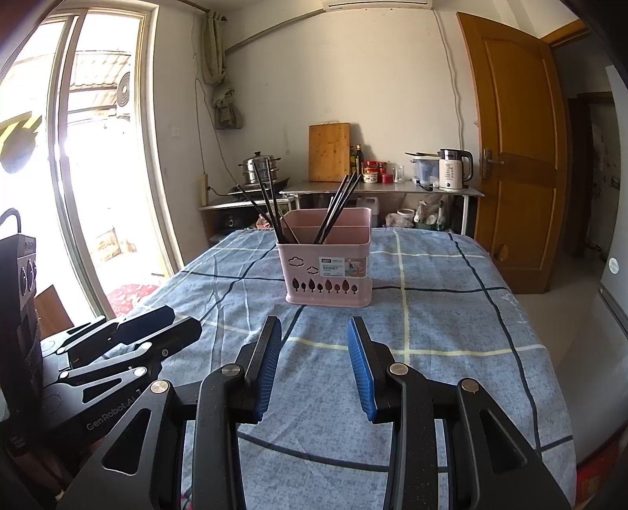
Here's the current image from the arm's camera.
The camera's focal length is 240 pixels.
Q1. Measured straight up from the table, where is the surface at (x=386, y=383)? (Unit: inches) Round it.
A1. 7 inches

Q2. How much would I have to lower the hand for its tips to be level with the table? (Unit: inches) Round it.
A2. 6 inches

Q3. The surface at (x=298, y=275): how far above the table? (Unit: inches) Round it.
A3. 2 inches

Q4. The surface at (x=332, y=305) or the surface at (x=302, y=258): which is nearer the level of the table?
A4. the surface at (x=332, y=305)

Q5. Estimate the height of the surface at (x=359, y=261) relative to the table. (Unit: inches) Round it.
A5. 3 inches

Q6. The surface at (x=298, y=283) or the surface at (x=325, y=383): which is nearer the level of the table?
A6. the surface at (x=325, y=383)

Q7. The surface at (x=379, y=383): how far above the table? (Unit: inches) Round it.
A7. 7 inches

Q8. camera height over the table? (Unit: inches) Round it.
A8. 9 inches

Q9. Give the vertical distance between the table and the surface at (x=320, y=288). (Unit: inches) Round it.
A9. 1 inch

